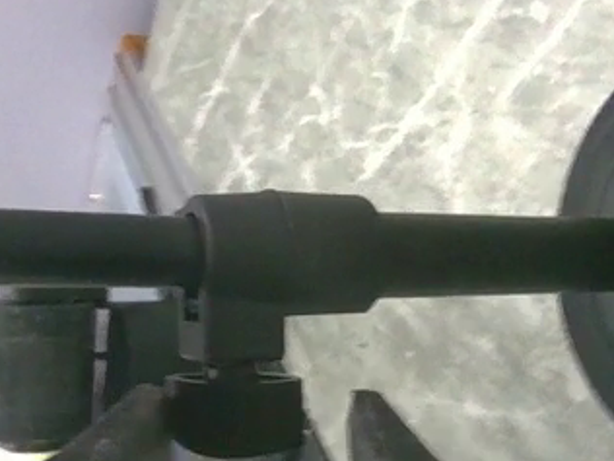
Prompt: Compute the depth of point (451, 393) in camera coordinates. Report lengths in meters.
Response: 0.311

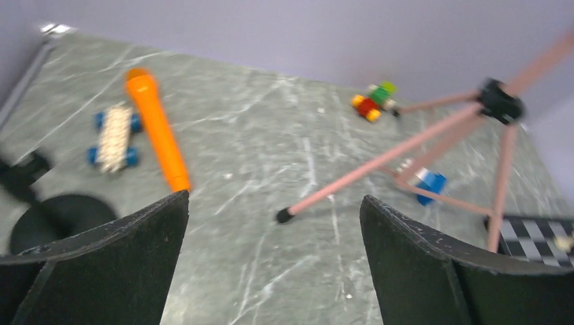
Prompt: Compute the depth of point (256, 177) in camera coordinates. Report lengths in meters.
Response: 0.486

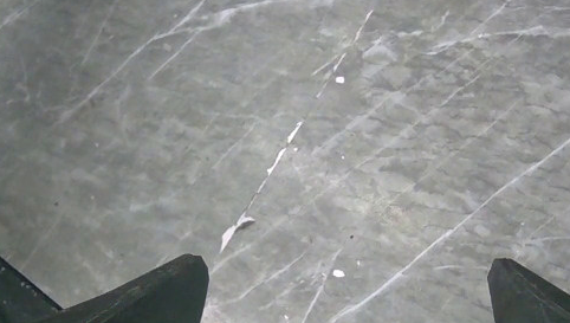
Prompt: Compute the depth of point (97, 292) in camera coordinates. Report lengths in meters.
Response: 0.404

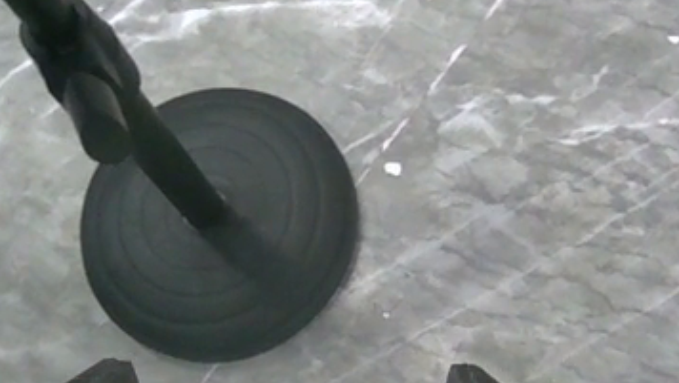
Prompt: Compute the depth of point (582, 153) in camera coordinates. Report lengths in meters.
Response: 0.326

